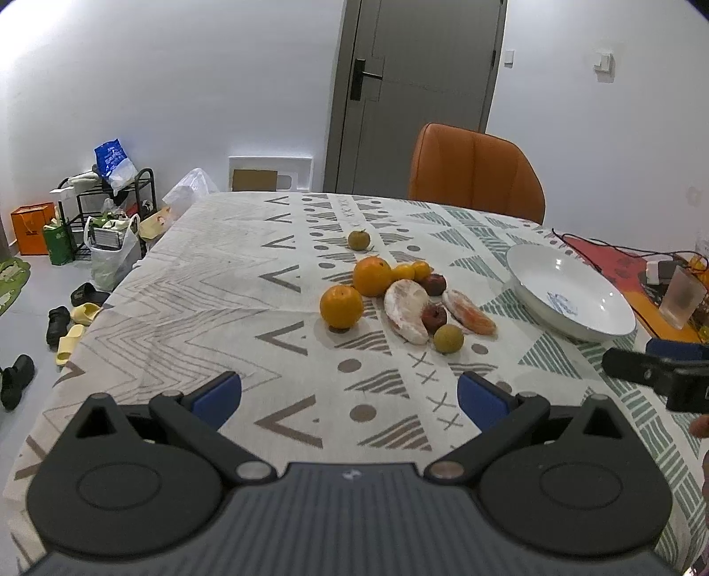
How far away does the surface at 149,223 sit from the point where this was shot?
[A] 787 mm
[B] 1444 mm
[B]
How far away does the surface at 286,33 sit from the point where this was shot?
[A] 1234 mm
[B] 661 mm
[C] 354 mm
[A]
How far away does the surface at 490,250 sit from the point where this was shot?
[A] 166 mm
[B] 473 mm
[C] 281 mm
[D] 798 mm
[B]
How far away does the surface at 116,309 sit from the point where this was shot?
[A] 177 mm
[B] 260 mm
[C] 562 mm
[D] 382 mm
[B]
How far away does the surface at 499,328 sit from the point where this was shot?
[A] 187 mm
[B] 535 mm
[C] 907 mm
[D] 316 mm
[D]
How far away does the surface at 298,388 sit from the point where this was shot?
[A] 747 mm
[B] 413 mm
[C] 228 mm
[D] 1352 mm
[C]
